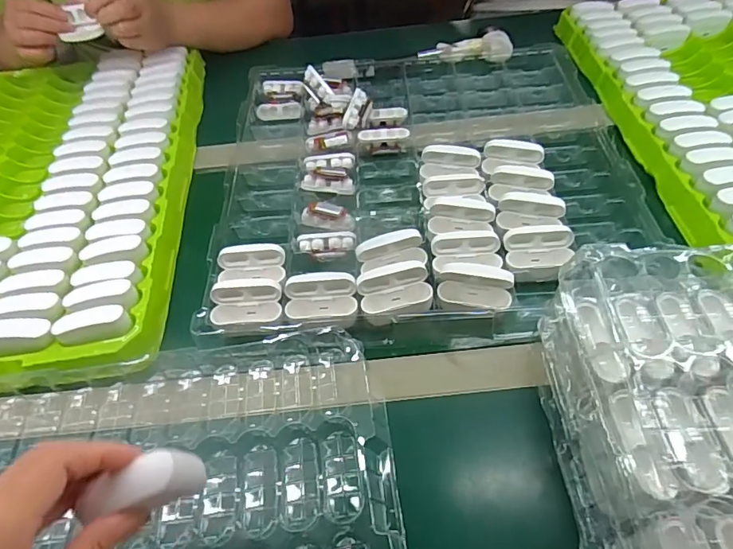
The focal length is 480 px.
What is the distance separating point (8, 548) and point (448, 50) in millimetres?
744

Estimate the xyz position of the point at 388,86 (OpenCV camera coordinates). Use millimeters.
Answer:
(31, -270, 690)

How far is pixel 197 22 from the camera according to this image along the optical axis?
2.429 feet

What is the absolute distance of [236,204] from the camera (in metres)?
0.558

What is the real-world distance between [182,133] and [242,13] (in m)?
0.280

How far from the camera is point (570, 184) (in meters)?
0.553

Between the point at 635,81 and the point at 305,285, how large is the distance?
0.501 meters

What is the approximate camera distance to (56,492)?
0.225 meters

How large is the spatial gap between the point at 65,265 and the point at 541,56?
0.664m

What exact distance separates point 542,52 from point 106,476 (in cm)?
72.0

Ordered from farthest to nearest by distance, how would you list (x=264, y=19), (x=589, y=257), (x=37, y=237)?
(x=264, y=19) > (x=37, y=237) > (x=589, y=257)

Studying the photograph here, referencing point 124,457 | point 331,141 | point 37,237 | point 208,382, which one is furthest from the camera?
point 331,141

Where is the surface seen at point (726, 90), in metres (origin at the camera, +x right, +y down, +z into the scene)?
(0.465, -0.239, 0.623)

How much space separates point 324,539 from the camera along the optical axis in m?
0.342

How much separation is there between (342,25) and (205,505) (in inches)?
79.55

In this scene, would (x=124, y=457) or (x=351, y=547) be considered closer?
(x=124, y=457)

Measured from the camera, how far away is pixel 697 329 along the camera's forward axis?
34.3 cm

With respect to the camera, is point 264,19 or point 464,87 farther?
point 264,19

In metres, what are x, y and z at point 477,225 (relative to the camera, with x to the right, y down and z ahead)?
(0.115, -0.051, 0.497)

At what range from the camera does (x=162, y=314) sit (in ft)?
1.550

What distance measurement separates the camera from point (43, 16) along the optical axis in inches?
24.83

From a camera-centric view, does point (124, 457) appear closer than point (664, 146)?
Yes

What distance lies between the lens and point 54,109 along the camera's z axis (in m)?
0.724
